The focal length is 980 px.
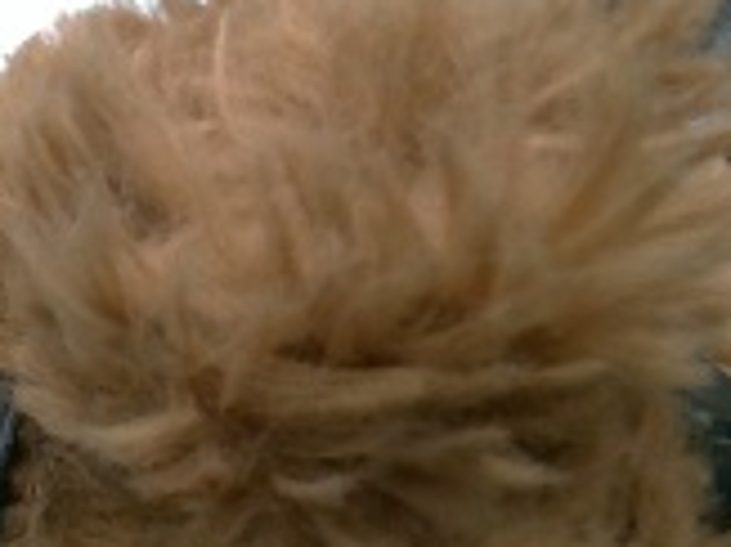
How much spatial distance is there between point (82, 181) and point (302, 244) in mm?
22

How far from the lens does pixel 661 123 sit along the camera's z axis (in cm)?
8.4

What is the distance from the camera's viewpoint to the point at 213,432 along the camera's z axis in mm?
74

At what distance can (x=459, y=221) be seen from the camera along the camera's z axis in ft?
0.25

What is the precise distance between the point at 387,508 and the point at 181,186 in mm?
30

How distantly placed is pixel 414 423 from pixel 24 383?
0.03 m

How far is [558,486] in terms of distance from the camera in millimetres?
75

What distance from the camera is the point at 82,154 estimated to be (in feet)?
0.28

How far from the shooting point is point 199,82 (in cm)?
8.6

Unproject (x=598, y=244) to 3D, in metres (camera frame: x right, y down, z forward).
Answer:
(0.017, -0.002, 0.079)

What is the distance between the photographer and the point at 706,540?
0.254ft

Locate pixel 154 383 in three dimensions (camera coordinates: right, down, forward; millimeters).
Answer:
(-17, 9, 75)

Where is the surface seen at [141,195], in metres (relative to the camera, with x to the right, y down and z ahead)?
(-0.019, -0.007, 0.081)

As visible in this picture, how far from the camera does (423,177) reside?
78mm

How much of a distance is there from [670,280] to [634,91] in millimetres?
16

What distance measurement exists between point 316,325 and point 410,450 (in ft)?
0.04

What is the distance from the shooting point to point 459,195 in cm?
7.7
